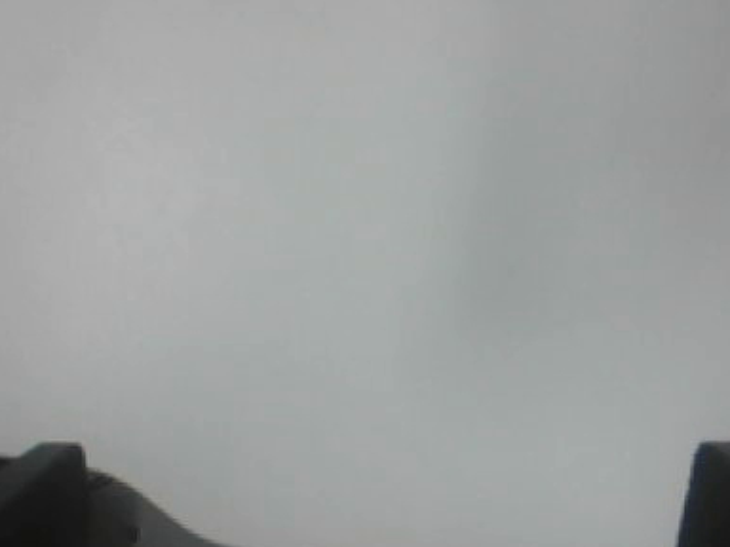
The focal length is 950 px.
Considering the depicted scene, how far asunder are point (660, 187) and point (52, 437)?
0.744 feet

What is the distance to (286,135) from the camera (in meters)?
0.32

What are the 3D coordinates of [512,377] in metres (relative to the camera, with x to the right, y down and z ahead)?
(0.051, 0.036, 0.328)

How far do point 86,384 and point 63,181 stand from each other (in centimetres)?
7.0

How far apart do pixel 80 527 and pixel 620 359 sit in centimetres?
24.2

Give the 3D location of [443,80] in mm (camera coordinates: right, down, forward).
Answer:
(27, -65, 318)

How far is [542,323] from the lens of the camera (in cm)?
32.6

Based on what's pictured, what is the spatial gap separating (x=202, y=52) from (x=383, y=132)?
66 mm

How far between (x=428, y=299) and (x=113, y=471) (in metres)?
0.13

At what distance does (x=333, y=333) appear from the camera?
32.9 centimetres

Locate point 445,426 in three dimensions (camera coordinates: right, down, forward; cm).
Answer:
(2.8, 5.3, 33.1)

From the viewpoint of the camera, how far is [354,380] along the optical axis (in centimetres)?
33.0

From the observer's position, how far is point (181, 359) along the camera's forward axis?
33.1 centimetres

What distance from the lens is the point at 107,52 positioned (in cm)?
32.1

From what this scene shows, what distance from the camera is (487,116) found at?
0.32 m

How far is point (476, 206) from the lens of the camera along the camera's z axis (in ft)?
1.06

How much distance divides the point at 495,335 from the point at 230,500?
10.9 cm

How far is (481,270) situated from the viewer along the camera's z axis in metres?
0.32
